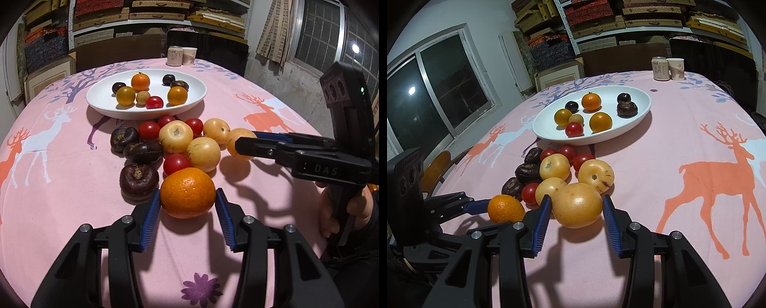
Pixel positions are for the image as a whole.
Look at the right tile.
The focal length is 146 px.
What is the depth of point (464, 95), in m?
1.047
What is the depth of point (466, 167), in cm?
33.1
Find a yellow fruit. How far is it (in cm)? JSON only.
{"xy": [577, 205], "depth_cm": 11.0}
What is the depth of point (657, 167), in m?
0.169
